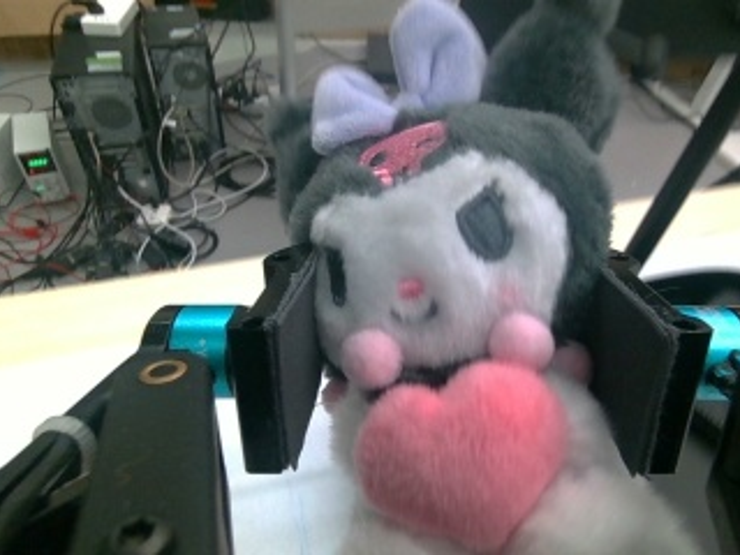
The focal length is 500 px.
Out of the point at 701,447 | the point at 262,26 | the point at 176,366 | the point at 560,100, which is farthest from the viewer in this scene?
the point at 262,26

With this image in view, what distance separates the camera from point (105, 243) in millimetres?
1260

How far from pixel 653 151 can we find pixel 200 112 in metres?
1.604

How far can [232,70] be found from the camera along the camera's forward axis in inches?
74.14

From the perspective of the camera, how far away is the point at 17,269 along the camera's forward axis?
3.986 ft

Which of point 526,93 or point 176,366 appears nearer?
point 176,366

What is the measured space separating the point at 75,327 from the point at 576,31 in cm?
28.8

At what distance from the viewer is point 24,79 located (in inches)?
70.99

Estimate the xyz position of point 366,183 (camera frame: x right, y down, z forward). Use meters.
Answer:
(-0.001, -0.018, 0.098)

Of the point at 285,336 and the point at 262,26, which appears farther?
the point at 262,26

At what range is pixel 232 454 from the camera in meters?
0.230

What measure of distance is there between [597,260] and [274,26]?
2.459 metres

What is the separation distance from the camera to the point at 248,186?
57.20 inches

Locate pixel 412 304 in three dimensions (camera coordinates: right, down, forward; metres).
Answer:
(0.008, 0.005, 0.089)

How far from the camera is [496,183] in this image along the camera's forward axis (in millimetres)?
91

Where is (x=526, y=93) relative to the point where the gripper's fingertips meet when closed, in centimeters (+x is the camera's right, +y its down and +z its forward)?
(2.2, -5.3, 0.9)

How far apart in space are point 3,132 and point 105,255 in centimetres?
43.7

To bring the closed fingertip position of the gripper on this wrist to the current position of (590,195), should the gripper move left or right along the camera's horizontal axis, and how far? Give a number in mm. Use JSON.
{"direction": "right", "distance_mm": 26}

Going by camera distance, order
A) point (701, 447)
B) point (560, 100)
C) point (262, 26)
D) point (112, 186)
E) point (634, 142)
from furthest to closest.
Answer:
point (262, 26) > point (634, 142) > point (112, 186) > point (701, 447) > point (560, 100)

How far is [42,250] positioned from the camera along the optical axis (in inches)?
49.46

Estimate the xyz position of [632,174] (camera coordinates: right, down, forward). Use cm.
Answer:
(92.4, -36.2, 170.7)

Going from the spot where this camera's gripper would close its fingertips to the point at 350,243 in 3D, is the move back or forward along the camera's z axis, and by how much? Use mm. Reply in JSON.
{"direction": "back", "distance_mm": 20}

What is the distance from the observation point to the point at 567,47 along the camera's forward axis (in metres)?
0.120

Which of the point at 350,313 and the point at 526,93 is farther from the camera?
the point at 526,93

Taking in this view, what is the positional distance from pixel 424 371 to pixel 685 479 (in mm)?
212

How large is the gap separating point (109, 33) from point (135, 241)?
0.507m

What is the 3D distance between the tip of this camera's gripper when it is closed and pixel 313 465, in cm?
14.7
